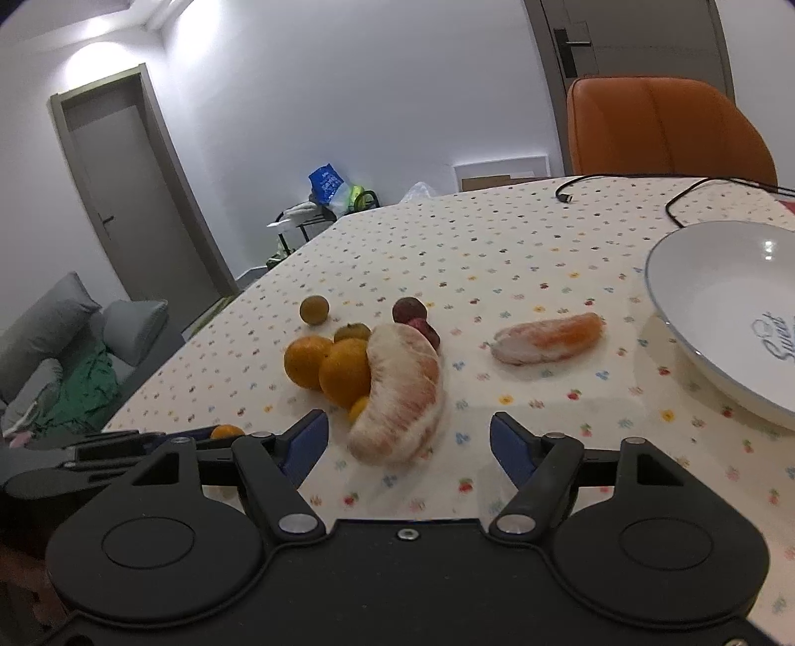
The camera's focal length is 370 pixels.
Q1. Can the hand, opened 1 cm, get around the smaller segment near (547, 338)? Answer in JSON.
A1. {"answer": false}

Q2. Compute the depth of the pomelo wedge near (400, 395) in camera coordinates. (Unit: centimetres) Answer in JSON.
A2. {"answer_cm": 18.5}

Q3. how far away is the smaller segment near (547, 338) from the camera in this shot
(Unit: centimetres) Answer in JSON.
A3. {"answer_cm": 20.0}

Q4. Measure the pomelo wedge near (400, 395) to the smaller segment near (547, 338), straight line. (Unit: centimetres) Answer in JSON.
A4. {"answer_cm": 8.8}

